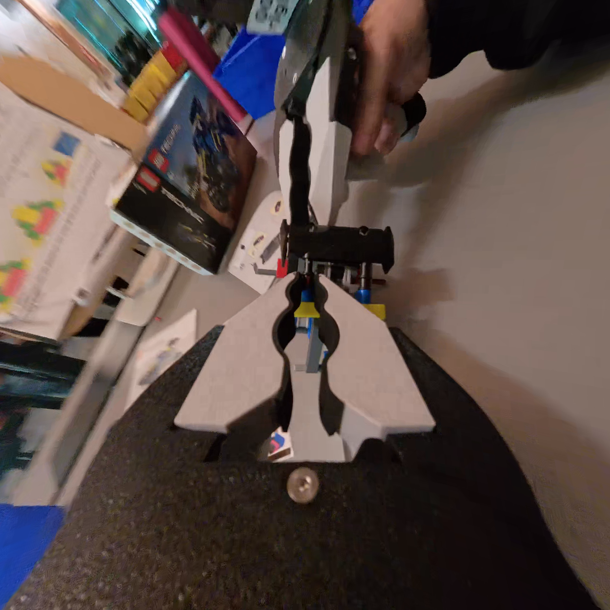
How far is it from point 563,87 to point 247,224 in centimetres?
34.6

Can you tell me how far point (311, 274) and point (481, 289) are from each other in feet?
0.382

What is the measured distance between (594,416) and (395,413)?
0.416ft

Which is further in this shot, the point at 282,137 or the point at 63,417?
the point at 63,417

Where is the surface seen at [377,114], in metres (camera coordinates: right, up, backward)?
(0.047, 0.125, -0.171)

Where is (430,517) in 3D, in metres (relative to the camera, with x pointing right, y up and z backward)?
(0.022, -0.037, -0.046)

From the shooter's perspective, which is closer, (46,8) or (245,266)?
(245,266)

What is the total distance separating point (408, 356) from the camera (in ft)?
0.276

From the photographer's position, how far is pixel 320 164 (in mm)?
156

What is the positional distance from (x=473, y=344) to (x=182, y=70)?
221.7 cm

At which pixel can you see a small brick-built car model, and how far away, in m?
[338, 243], 0.148 m

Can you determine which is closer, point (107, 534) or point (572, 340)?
point (107, 534)

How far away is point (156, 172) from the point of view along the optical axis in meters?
0.307

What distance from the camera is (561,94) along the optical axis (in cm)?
19.8

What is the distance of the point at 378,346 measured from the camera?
0.087 metres

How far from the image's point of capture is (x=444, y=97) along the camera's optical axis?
268 millimetres

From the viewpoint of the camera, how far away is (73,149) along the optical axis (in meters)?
0.362

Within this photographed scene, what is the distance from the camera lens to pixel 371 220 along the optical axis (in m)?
0.255
